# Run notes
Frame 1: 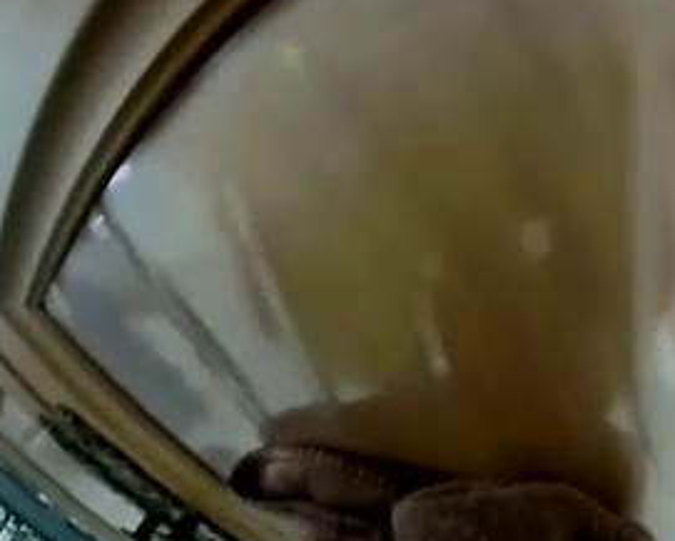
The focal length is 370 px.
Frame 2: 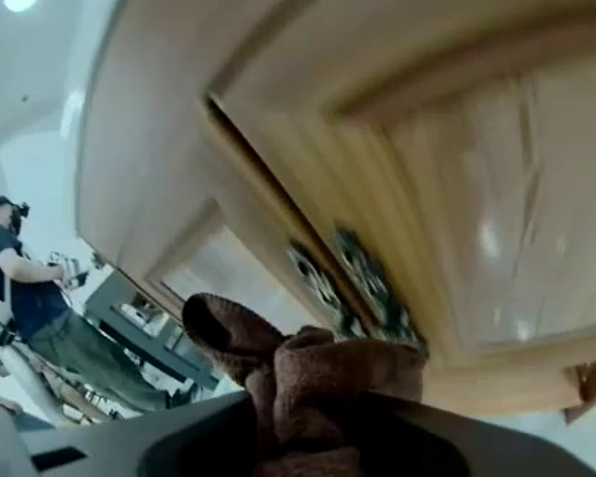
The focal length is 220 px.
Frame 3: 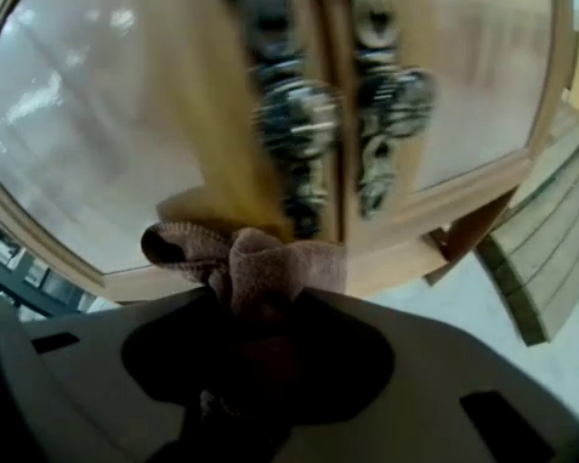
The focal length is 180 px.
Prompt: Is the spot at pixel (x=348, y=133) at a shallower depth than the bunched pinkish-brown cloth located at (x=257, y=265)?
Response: Yes

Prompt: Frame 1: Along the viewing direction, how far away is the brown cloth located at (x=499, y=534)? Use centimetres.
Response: Estimated at 6.2 cm.

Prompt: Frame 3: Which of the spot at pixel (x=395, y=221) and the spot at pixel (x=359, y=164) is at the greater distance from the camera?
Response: I think the spot at pixel (x=395, y=221).

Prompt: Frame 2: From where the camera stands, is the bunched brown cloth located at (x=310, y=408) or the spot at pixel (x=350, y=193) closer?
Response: The bunched brown cloth located at (x=310, y=408) is closer.

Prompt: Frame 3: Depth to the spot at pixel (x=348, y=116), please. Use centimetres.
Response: 5.7 cm from the camera.

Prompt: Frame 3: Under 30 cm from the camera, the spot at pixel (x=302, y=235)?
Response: Yes

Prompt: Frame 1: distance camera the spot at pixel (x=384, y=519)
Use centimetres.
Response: Estimated at 8.3 cm.

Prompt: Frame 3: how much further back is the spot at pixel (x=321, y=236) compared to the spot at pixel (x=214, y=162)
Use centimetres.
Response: That's about 4.8 cm.

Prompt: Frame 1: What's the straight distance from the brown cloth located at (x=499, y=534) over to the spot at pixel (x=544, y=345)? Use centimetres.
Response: Roughly 4.6 cm.

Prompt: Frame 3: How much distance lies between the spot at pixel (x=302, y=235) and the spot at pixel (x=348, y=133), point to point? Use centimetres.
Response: Estimated: 6.3 cm.

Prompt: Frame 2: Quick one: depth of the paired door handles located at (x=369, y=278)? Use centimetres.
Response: That's 11.8 cm.

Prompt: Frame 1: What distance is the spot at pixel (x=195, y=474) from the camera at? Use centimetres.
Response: Estimated at 13.1 cm.

